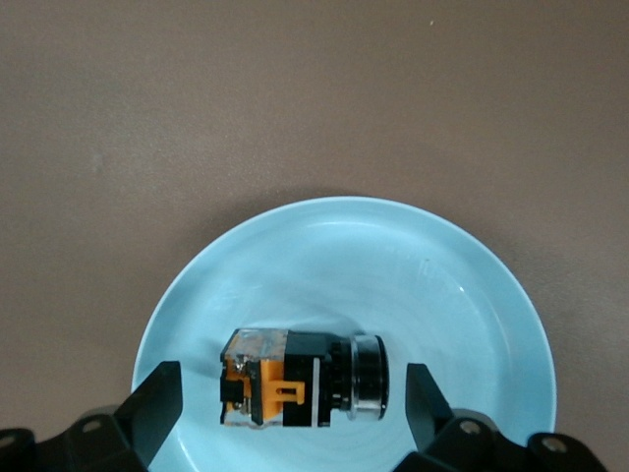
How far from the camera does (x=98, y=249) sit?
0.583 ft

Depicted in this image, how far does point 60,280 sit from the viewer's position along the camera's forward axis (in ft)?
0.585

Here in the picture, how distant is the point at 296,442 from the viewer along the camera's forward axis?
18.3 centimetres

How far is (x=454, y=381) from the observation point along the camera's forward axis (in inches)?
7.13

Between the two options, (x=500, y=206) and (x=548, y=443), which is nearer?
(x=548, y=443)

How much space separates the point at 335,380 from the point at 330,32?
15.3 cm

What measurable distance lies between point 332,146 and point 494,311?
0.350 feet

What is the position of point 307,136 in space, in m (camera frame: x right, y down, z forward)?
(-0.005, -0.048, 0.177)

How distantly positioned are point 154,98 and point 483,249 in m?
0.162

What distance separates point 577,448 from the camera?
9.5cm

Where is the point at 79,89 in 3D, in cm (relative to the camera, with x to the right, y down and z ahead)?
(-10.9, -6.9, 17.3)

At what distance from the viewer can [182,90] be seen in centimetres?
17.4

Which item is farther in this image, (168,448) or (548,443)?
(168,448)

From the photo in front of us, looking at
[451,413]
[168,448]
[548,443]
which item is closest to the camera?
[548,443]

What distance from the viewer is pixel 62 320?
0.180 meters

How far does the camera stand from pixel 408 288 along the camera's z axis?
0.177m

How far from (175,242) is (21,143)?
83 millimetres
